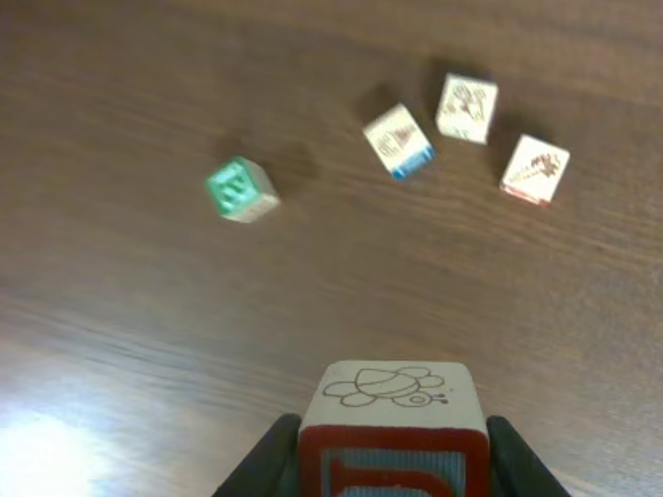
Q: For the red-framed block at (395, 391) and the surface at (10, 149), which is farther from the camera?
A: Of the red-framed block at (395, 391) and the surface at (10, 149), the one sitting further away is the surface at (10, 149).
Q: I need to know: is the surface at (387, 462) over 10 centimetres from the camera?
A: No
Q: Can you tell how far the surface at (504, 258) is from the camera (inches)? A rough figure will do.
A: The range from the camera to the surface at (504, 258) is 13 inches.
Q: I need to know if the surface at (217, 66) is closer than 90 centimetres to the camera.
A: Yes
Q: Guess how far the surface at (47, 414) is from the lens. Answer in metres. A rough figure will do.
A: Measured from the camera, the surface at (47, 414) is 0.41 metres away.
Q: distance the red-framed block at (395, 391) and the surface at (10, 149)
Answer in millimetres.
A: Taking depth into account, the red-framed block at (395, 391) and the surface at (10, 149) are 436 millimetres apart.
